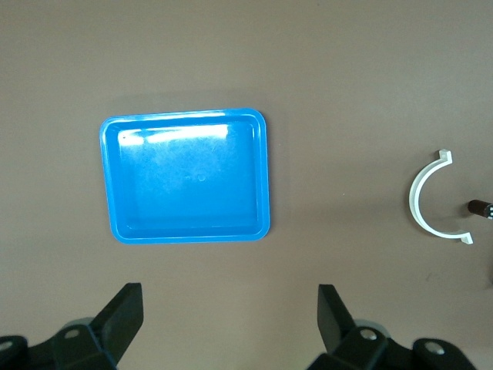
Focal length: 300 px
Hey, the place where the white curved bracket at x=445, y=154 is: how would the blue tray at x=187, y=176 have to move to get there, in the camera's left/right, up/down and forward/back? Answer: 51.0 cm right, 4.2 cm up and 5.1 cm back.
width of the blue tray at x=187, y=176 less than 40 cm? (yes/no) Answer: Yes.
